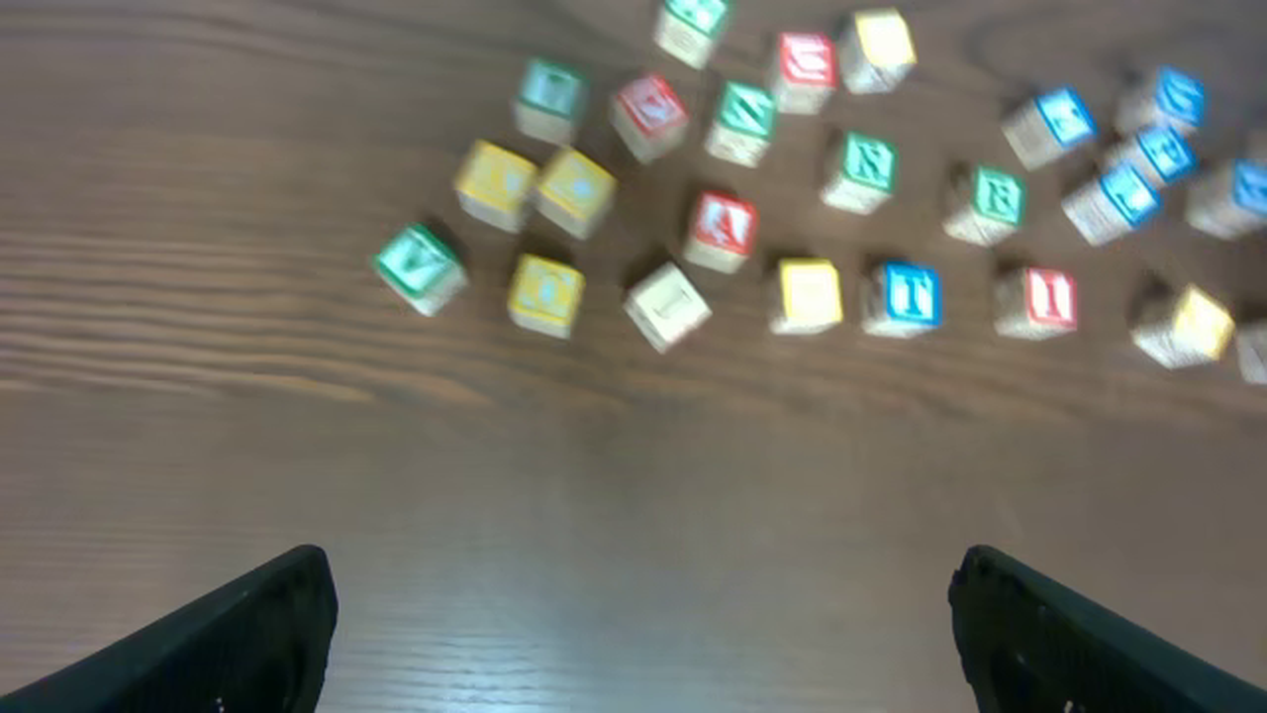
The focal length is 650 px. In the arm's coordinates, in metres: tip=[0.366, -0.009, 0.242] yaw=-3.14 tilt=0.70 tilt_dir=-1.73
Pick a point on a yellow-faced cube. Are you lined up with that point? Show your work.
Yellow-faced cube: at (499, 175)
Spot straight below the gripper: (571, 530)
Gap right in the image ≈ -0.044 m
Gap up in the image ≈ 0.177 m
Image right, in the arm's axes = (cos(yaw), sin(yaw)) = (cos(-3.14), sin(-3.14)) = (-1.000, -0.002)
Image up, in the arm's axes = (-sin(yaw), cos(yaw)) = (0.002, -1.000)
Move = gap right × image right + gap up × image up = -0.044 × (-1.000, -0.002) + 0.177 × (0.002, -1.000) = (0.044, -0.177) m
New position = tip + move = (0.366, -0.009) + (0.044, -0.177) = (0.410, -0.186) m
Length of the move = √(0.044² + (-0.177)²) = 0.182 m
Lined up (within 0.02 m)? 0.182 ≥ 0.02, so no
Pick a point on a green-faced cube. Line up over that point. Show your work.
Green-faced cube: at (416, 264)
Spot straight below the gripper: (571, 530)
Gap right in the image ≈ -0.082 m
Gap up in the image ≈ 0.127 m
Image right, in the arm's axes = (cos(yaw), sin(yaw)) = (cos(-3.14), sin(-3.14)) = (-1.000, -0.002)
Image up, in the arm's axes = (-sin(yaw), cos(yaw)) = (0.002, -1.000)
Move = gap right × image right + gap up × image up = -0.082 × (-1.000, -0.002) + 0.127 × (0.002, -1.000) = (0.082, -0.127) m
New position = tip + move = (0.366, -0.009) + (0.082, -0.127) = (0.448, -0.136) m
Length of the move = √(0.082² + (-0.127)²) = 0.151 m
Lined up to begin with (within 0.02 m)? 0.151 ≥ 0.02, so no
